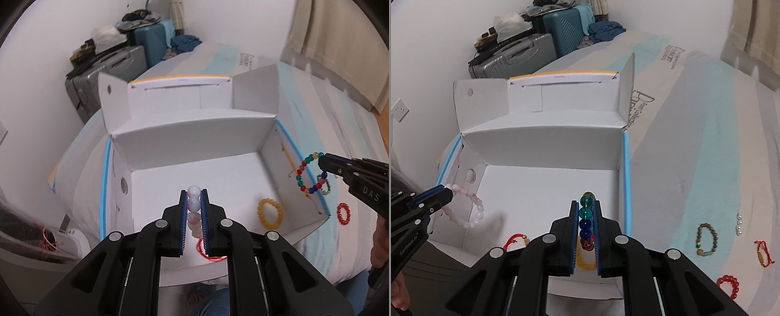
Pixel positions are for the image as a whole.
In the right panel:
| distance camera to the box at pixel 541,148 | 31.4 cm |
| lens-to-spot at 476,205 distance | 32.5 cm |
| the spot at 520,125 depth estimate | 27.5 cm |
